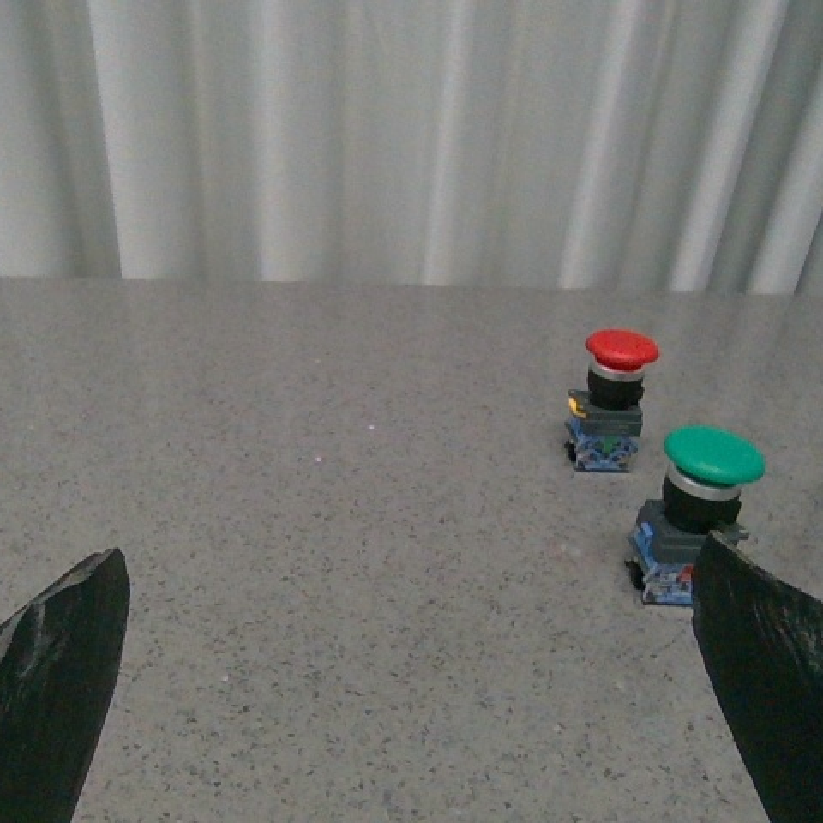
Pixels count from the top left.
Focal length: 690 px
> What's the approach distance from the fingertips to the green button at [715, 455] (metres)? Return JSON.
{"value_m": 0.148}
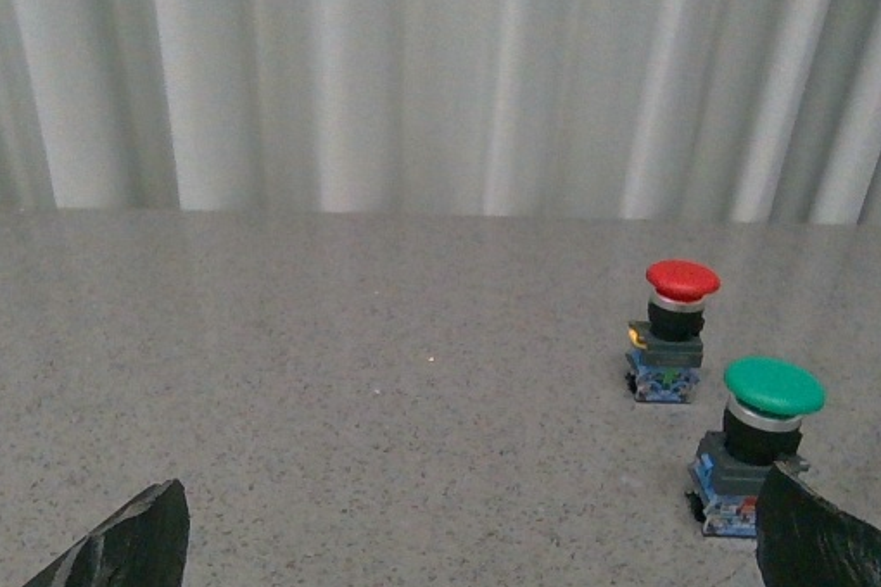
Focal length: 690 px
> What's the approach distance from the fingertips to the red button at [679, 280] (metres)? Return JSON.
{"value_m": 0.257}
